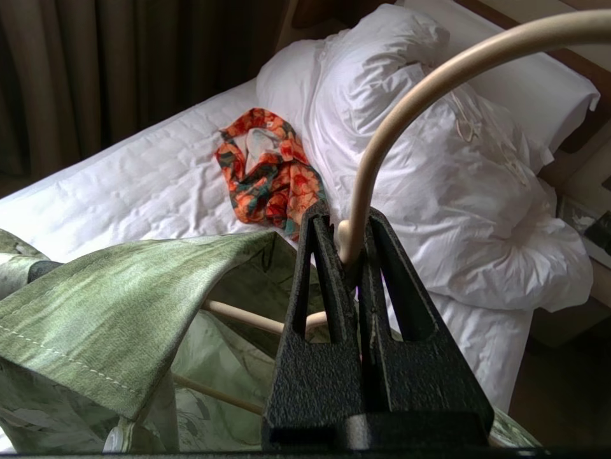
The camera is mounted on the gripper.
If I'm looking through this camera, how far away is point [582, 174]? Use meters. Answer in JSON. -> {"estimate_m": 1.600}
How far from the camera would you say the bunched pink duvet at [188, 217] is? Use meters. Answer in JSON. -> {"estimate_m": null}
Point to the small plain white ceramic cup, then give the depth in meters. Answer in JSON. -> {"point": null, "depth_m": null}
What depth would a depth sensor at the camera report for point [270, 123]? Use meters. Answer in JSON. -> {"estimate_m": 1.187}
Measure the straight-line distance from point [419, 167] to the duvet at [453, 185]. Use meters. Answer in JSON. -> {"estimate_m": 0.100}
